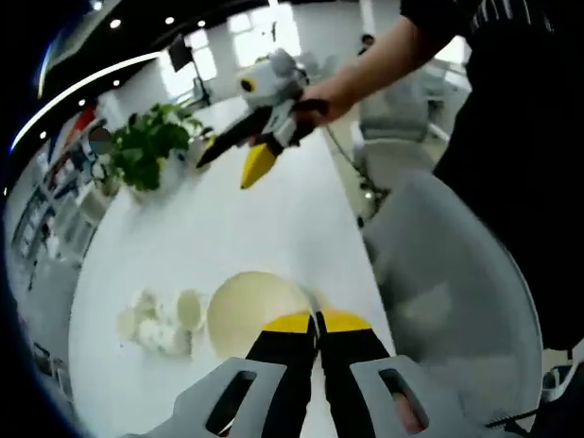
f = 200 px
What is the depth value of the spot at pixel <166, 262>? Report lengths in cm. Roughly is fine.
About 41 cm from the camera.
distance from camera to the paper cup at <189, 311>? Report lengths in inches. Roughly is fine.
The paper cup at <189, 311> sits about 11 in away.
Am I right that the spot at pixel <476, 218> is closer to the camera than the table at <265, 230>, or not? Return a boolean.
True
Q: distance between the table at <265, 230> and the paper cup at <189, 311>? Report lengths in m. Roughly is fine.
Just about 0.21 m.
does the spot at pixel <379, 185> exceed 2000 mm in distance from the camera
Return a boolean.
False
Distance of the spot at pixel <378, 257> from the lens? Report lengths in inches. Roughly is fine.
Roughly 12 in.
